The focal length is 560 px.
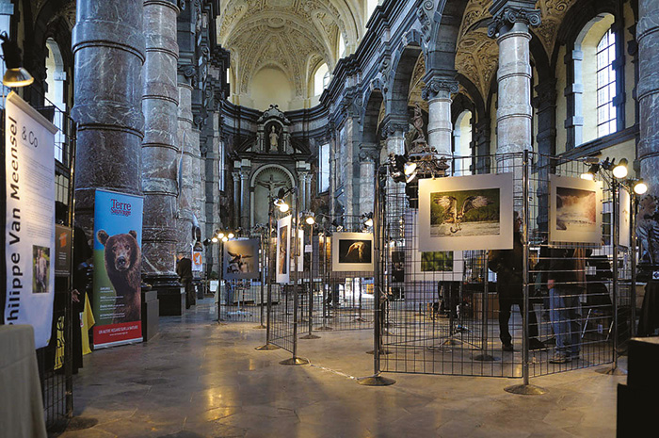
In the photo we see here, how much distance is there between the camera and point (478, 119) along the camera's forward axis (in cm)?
2809

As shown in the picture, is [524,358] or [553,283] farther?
[553,283]

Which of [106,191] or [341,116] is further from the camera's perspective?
[341,116]

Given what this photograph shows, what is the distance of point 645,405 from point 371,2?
29202 millimetres

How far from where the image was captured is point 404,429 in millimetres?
4285

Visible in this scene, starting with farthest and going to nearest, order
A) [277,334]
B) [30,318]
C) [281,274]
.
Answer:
[277,334]
[281,274]
[30,318]

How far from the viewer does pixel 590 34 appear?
20.4 m

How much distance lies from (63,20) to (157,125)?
8758 millimetres

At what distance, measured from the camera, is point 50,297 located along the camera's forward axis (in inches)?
148

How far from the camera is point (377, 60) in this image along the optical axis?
85.9 ft

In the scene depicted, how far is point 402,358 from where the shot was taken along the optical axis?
7.58 m

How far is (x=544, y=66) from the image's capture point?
22.3 meters

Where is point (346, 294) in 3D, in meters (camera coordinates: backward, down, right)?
(-22.56, 3.04, 0.70)

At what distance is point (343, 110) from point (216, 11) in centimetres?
968

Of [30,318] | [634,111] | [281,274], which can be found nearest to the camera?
[30,318]

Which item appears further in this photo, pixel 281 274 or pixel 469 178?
pixel 281 274

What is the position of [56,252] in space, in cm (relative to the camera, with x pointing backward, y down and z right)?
(-537, 33, -262)

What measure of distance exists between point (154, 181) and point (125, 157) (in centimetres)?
409

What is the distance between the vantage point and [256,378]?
6.15m

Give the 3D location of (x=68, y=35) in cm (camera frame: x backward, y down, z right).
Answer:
(-1908, -626, -891)

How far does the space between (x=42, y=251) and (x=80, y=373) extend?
3.17 meters

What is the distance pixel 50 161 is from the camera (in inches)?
152

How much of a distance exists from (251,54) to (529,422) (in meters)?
41.1
